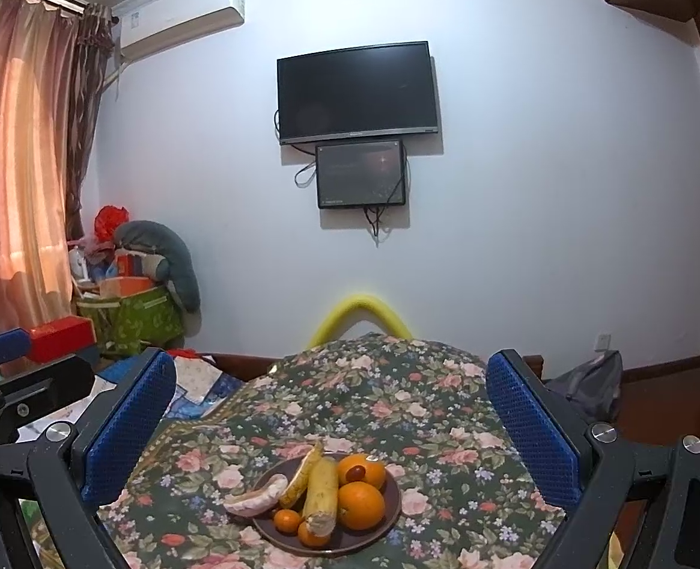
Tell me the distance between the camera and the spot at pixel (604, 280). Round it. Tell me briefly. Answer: Maybe 152 cm.
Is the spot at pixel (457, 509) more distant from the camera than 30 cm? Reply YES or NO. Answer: YES
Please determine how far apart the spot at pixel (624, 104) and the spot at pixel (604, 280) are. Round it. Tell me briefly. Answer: Somewhere around 89 cm.
